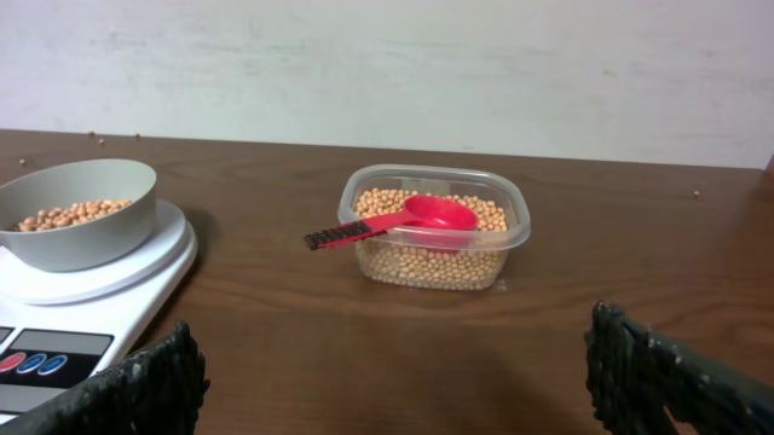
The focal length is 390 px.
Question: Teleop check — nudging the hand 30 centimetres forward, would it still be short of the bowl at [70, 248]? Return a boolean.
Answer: false

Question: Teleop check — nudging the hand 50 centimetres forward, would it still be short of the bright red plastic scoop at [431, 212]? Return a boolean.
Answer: false

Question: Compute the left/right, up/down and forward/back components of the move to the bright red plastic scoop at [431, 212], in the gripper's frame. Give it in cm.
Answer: right by 3.9 centimetres, down by 6.6 centimetres and forward by 23.7 centimetres

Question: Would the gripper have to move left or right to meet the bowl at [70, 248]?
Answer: left

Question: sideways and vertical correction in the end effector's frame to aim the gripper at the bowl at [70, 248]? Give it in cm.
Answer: left by 22.3 centimetres and down by 6.5 centimetres

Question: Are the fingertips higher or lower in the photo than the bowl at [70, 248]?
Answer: lower

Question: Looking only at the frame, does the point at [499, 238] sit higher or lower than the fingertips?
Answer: higher

